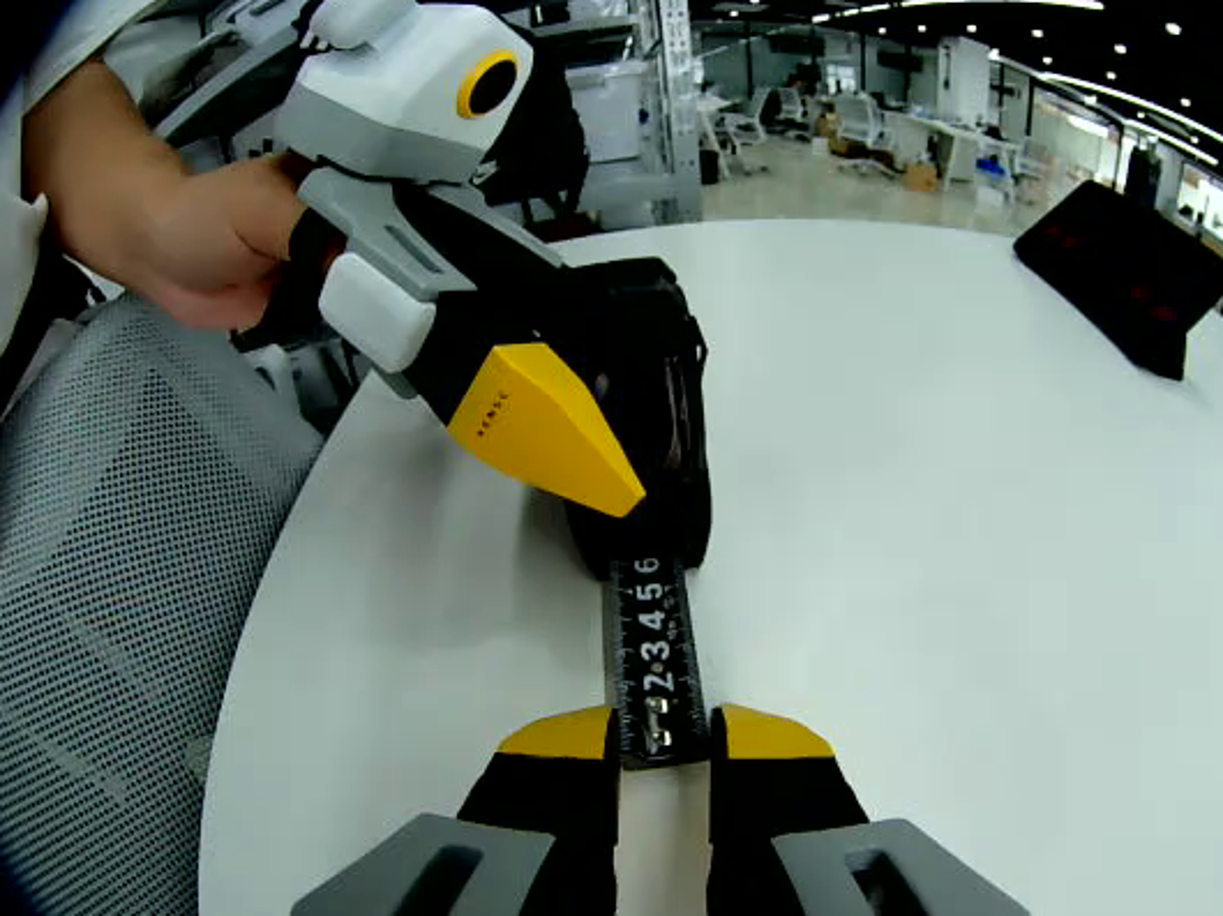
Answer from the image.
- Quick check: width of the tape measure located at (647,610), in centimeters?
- 2.2 centimeters
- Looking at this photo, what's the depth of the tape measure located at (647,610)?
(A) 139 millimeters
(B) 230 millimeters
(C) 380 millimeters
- A
